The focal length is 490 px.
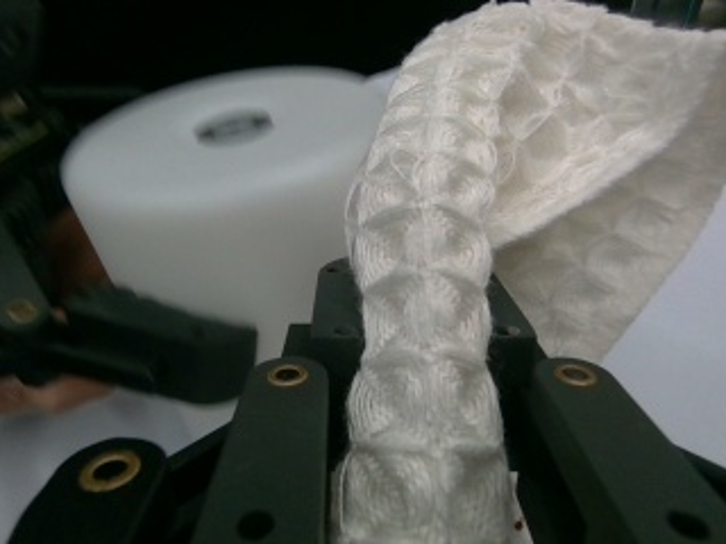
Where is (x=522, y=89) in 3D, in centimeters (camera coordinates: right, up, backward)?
(3.2, 3.7, -9.9)

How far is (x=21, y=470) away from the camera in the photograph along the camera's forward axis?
218 millimetres

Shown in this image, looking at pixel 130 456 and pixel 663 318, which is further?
pixel 663 318

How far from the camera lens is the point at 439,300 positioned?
0.240 ft

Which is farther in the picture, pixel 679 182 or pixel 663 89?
pixel 679 182

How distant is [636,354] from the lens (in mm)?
236

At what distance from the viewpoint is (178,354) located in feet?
0.371

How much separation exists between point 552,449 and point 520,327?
0.023 meters

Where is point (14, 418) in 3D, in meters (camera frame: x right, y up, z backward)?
(-0.172, -0.072, -0.241)

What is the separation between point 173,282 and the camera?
123 mm

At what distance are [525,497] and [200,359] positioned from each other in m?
0.074

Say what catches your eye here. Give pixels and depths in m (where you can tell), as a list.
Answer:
- cloth (450,284): 0.075 m
- cup (212,216)

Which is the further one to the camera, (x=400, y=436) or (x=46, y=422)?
(x=46, y=422)

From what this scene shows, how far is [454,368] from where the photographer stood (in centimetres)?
6.9

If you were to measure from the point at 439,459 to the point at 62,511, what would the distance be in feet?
0.139

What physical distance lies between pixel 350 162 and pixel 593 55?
0.190ft

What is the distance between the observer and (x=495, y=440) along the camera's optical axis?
0.217 ft

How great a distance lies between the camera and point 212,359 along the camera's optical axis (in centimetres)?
11.4
